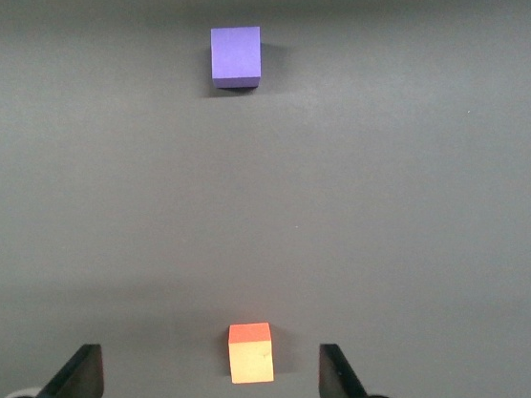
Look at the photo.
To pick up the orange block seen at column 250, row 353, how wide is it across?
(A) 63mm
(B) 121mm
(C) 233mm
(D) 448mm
A
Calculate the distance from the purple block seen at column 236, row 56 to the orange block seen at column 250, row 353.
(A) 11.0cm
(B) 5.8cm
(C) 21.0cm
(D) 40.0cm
D
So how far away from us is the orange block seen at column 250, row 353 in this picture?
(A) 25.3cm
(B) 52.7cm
B
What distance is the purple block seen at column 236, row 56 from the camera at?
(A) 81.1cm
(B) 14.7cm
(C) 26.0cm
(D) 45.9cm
D
